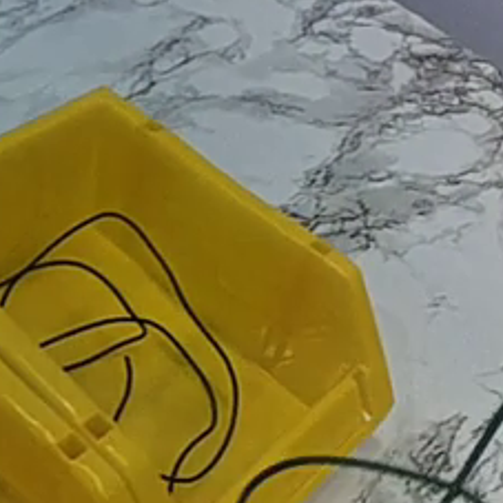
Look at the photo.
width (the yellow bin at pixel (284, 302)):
163 mm
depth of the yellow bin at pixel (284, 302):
292 mm
